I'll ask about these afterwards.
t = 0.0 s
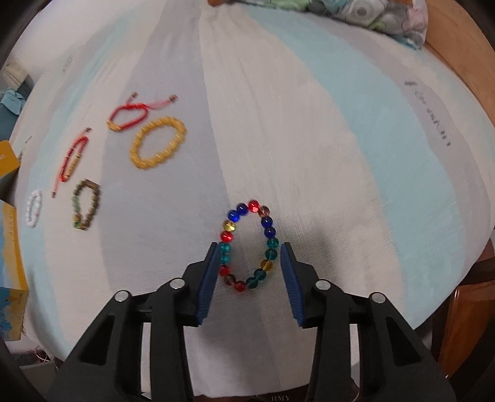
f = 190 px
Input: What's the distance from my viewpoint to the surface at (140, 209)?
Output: 16.2 cm
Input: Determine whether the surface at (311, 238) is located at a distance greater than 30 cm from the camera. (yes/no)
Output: No
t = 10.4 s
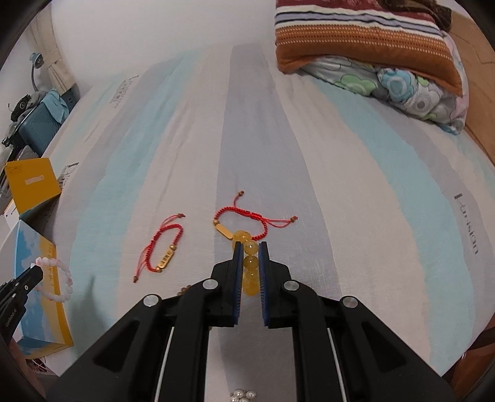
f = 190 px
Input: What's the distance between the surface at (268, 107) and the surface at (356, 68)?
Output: 35.5 cm
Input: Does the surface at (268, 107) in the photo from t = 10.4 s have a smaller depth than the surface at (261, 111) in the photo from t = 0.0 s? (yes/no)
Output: No
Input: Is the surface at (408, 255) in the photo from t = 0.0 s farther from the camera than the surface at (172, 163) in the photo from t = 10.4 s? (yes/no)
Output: No
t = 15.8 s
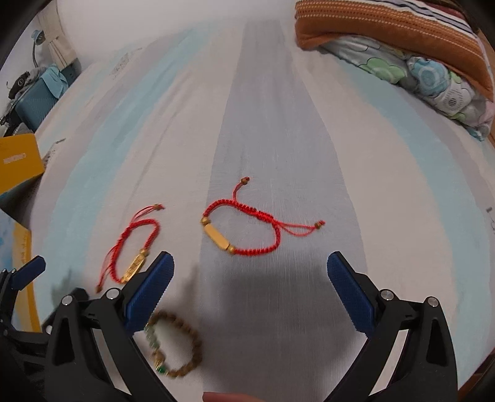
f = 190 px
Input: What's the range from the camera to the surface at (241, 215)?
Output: 17.3 cm
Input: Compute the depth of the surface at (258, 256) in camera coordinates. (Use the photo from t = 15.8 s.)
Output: 15.4 cm
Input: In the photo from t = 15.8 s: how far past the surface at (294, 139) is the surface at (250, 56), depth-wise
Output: 17.7 cm
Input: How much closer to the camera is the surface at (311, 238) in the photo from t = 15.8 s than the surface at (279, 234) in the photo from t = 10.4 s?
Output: 8.1 cm
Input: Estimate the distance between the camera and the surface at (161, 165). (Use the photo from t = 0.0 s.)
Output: 17.5 cm
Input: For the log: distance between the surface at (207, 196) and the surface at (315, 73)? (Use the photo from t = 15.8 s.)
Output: 37.8 cm
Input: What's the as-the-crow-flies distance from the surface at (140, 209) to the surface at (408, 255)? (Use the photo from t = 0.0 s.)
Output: 27.1 cm
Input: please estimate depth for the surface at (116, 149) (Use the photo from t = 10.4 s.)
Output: 39.2 cm
